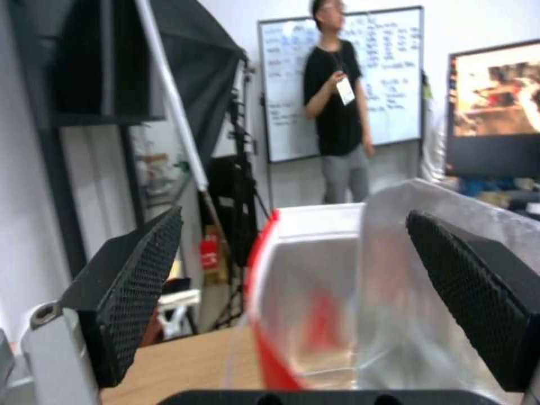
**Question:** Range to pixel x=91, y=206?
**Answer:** The distance from the camera to pixel x=91, y=206 is 86 cm.

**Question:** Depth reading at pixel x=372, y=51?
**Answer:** Pixel x=372, y=51 sits 240 cm from the camera.

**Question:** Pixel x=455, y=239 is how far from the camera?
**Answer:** Pixel x=455, y=239 sits 9 cm from the camera.

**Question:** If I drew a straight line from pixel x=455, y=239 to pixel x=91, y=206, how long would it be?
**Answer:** The real-world distance between pixel x=455, y=239 and pixel x=91, y=206 is approximately 100 cm.

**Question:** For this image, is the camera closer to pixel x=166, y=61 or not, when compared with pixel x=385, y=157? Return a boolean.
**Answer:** true

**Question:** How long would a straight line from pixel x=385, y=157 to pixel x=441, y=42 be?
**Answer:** A straight line from pixel x=385, y=157 to pixel x=441, y=42 would be 90 cm long.

